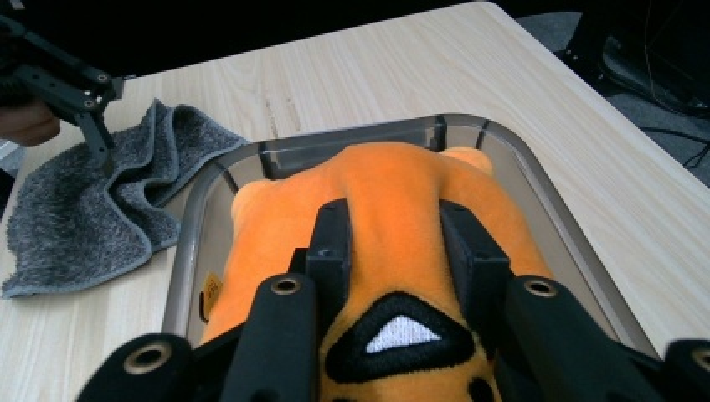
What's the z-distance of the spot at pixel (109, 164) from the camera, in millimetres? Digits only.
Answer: 238
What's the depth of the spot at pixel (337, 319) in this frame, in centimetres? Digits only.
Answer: 7.5
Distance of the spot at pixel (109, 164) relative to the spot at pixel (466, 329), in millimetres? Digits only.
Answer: 251
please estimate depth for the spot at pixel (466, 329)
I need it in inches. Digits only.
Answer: 3.0
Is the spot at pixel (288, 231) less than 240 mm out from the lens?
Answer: Yep.
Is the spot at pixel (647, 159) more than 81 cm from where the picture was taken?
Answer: Nope.
